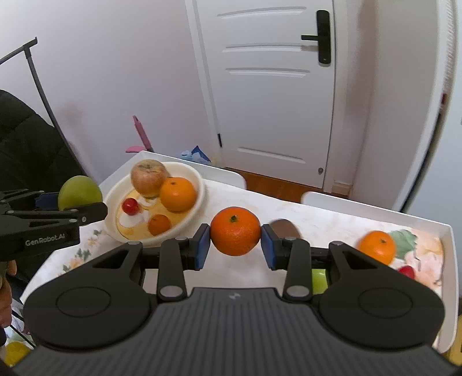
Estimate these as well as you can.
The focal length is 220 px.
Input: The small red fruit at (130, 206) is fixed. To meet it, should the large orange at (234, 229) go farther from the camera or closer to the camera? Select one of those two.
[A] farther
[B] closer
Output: A
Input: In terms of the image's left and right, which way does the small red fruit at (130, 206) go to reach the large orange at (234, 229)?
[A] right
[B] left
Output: A
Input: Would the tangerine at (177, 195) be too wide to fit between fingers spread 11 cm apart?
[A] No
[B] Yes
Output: A
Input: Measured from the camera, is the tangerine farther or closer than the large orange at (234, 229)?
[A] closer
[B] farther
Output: B
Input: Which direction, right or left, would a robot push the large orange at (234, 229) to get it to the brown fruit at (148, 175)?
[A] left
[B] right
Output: A
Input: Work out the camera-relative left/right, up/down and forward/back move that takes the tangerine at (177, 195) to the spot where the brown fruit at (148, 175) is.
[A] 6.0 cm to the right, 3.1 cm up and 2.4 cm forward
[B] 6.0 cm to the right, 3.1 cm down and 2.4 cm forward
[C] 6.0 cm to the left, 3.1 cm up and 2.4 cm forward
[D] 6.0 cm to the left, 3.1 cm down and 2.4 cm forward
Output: C
